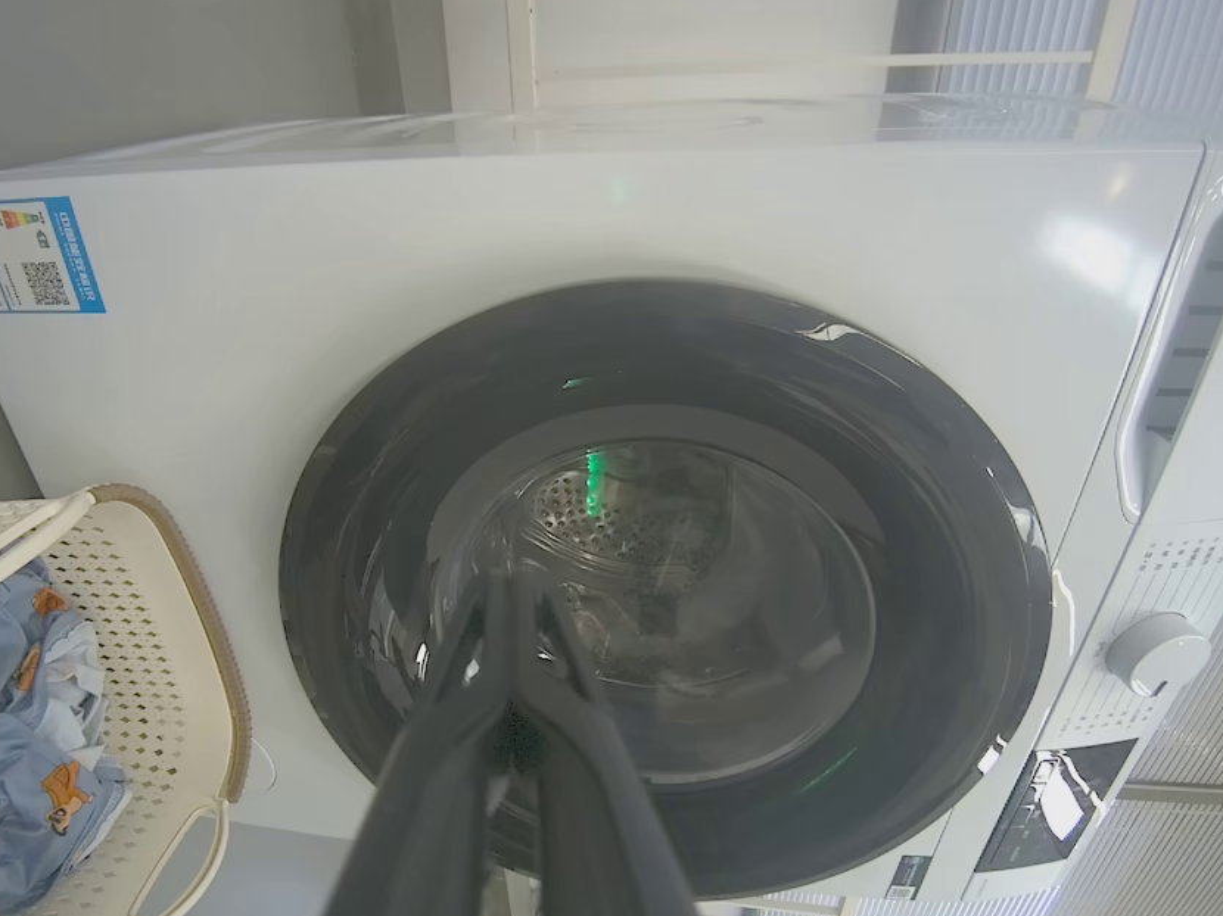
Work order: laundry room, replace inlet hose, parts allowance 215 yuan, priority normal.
Operator: Before I pick it up, is the knob at (1157, 651) wider than 4.5 inches? Answer in JSON.
Robot: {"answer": false}
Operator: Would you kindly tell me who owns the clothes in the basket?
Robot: Sorry, the photo can't show that.
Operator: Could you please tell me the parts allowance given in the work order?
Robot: The parts allowance is 215 yuan.
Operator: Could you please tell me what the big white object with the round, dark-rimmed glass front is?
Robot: It is a front-loading washing machine.
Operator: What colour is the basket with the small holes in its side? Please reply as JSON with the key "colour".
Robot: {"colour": "cream"}
Operator: What's the depth of the door at (914, 539) in this frame? Give it in inches. Answer in JSON.
Robot: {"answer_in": 15.1}
